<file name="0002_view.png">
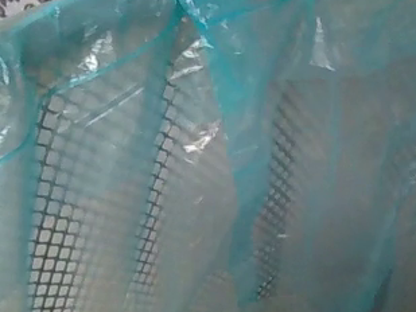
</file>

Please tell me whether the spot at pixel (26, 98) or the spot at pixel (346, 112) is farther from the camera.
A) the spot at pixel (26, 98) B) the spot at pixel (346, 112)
B) the spot at pixel (346, 112)
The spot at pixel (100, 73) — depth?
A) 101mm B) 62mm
A) 101mm
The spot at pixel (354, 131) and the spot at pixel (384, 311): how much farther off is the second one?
28mm
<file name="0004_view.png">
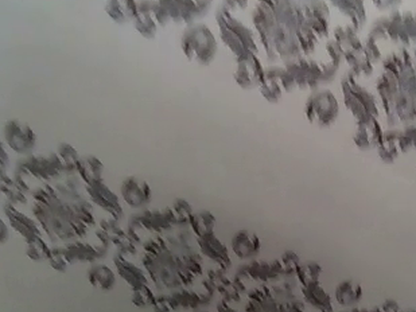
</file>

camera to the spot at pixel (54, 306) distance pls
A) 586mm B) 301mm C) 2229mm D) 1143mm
B) 301mm
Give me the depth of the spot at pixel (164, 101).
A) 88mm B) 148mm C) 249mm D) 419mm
C) 249mm
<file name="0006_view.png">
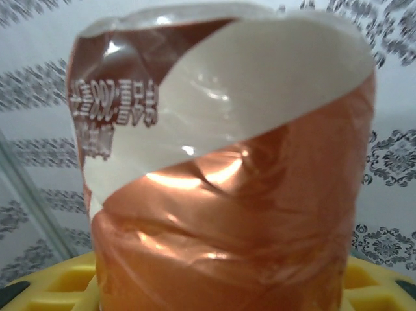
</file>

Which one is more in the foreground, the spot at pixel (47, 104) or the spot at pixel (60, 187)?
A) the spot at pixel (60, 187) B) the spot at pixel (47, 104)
B) the spot at pixel (47, 104)
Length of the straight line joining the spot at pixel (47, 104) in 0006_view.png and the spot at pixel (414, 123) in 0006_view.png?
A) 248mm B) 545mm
B) 545mm
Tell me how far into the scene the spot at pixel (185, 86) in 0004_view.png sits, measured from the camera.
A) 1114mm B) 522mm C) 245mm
C) 245mm
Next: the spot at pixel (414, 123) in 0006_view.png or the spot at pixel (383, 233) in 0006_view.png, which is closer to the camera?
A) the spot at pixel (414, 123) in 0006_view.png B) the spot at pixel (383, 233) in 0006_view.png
A) the spot at pixel (414, 123) in 0006_view.png
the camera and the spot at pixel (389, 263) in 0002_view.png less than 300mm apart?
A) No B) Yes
B) Yes
